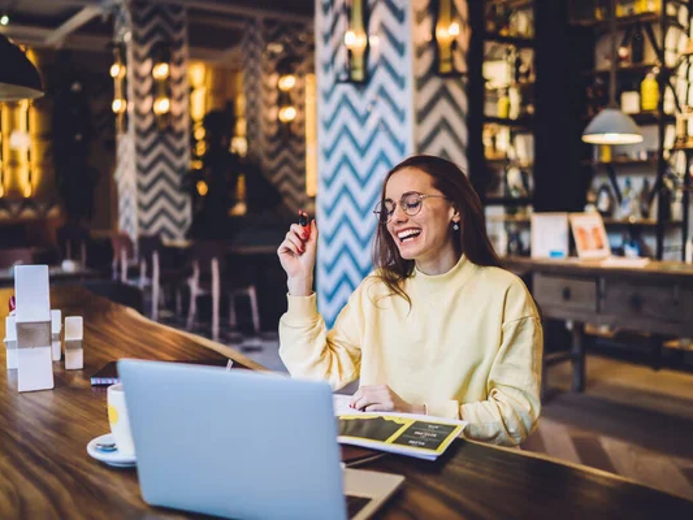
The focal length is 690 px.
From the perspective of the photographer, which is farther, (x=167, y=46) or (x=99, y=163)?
(x=99, y=163)

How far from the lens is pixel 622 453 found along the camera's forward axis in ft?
11.7

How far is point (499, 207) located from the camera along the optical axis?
243 inches

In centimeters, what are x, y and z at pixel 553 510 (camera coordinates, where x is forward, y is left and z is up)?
(99, -30, -36)

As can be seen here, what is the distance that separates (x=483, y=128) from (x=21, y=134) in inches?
374

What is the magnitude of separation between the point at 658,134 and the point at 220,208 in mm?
5930

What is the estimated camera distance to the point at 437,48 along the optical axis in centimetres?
494

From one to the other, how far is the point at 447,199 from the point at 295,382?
1026 millimetres

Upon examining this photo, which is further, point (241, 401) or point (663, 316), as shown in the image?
point (663, 316)

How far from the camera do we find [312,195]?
12.2 meters

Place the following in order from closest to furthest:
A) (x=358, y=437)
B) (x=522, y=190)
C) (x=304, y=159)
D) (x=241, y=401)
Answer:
(x=241, y=401) < (x=358, y=437) < (x=522, y=190) < (x=304, y=159)

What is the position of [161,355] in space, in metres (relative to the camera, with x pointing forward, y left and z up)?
(2.11, 0.56, -0.29)

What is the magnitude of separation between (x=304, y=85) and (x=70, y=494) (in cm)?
1061

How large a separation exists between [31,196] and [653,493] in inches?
510

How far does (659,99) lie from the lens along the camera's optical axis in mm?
5240

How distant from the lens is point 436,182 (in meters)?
1.77

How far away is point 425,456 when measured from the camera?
119 centimetres

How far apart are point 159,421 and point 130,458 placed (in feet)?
0.92

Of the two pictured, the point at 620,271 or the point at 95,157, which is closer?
the point at 620,271

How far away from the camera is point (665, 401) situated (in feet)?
14.9

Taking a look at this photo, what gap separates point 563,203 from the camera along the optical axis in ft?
19.4

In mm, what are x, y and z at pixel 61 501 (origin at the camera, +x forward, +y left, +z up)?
(1063, 434, -367)

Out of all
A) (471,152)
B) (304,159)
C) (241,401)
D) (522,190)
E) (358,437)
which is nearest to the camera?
(241,401)
